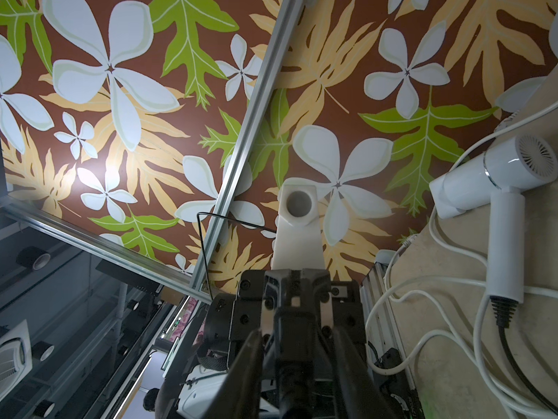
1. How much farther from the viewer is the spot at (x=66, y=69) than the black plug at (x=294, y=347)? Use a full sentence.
The spot at (x=66, y=69) is more remote from the camera than the black plug at (x=294, y=347) by 40.0 centimeters.
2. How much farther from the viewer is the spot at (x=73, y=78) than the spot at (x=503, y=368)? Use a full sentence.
The spot at (x=73, y=78) is more remote from the camera than the spot at (x=503, y=368) by 25.5 centimeters.
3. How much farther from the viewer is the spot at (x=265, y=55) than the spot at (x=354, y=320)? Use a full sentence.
The spot at (x=265, y=55) is more remote from the camera than the spot at (x=354, y=320) by 21.8 centimeters.
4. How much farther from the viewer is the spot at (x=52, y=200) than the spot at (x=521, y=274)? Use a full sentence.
The spot at (x=52, y=200) is more remote from the camera than the spot at (x=521, y=274) by 39.9 centimeters.
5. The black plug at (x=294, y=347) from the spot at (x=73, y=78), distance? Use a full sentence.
Measured in 3D, the distance from the black plug at (x=294, y=347) to the spot at (x=73, y=78) is 65.6 centimeters.
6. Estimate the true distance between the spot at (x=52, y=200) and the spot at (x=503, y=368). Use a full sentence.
The 3D distance between the spot at (x=52, y=200) and the spot at (x=503, y=368) comes to 94.4 centimeters.
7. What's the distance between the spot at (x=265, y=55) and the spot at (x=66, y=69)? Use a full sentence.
The straight-line distance between the spot at (x=265, y=55) and the spot at (x=66, y=69) is 41.1 centimeters.
